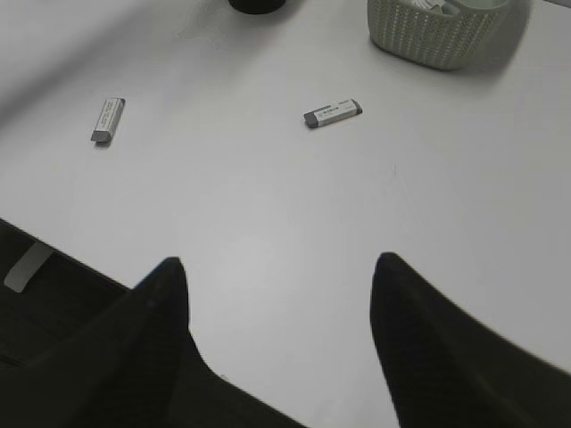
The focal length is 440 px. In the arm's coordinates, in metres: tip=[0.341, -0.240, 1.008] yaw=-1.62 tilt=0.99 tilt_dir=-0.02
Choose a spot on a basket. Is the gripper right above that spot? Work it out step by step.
Basket: at (437, 30)
Spot straight below the gripper: (291, 403)
Gap right in the picture ≈ 0.157 m
Gap up in the picture ≈ 0.339 m
Picture right, in the arm's axes = (cos(yaw), sin(yaw)) = (cos(-1.62), sin(-1.62)) = (-0.049, -0.999)
Picture up, in the arm's axes = (-sin(yaw), cos(yaw)) = (0.999, -0.049)
Move = gap right × picture right + gap up × picture up = 0.157 × (-0.049, -0.999) + 0.339 × (0.999, -0.049) = (0.331, -0.173) m
New position = tip + move = (0.341, -0.240) + (0.331, -0.173) = (0.672, -0.413) m
Distance to move = √(0.331² + (-0.173)²) = 0.373 m
Lined up (within 0.02 m)? 0.373 ≥ 0.02, so no
